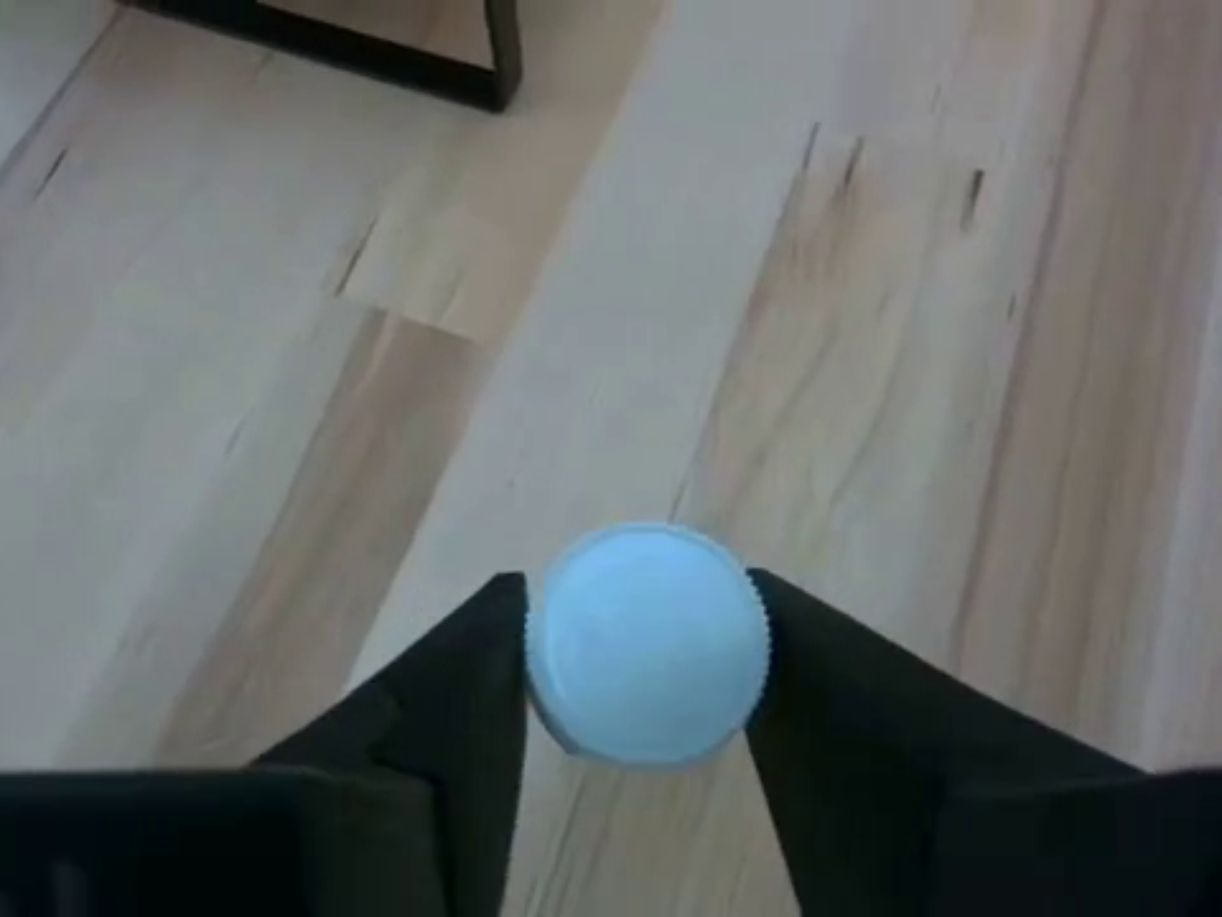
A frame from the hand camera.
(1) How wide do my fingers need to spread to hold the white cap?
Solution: 1.0 inches
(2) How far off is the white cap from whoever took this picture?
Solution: 3.5 inches
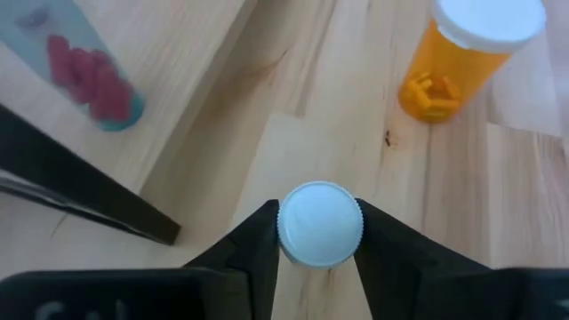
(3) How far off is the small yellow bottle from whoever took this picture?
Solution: 4.7 inches
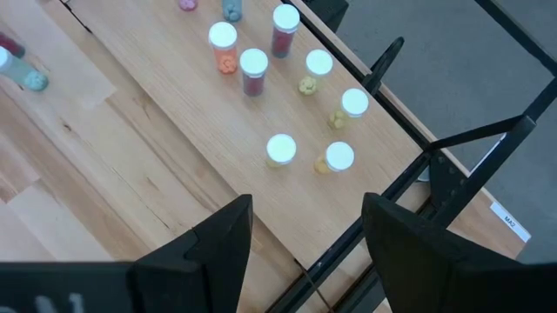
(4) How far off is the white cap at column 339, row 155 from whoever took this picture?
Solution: 10.2 inches
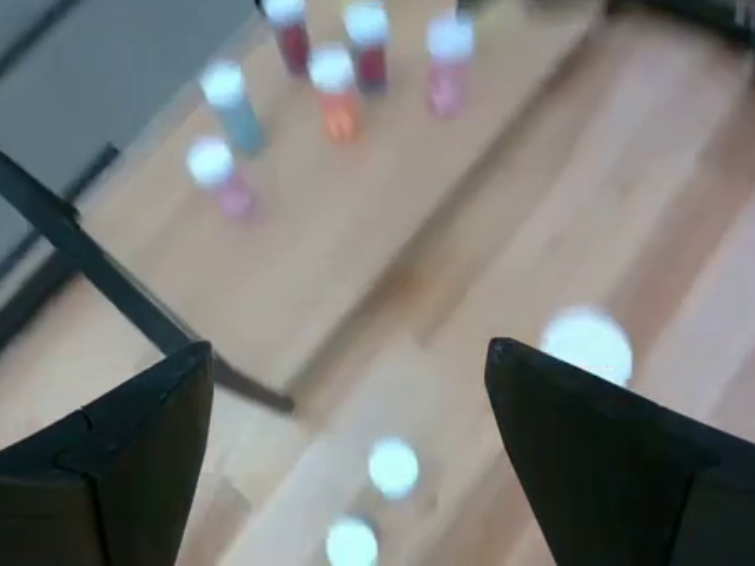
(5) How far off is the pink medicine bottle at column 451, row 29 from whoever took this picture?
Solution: 12.5 inches
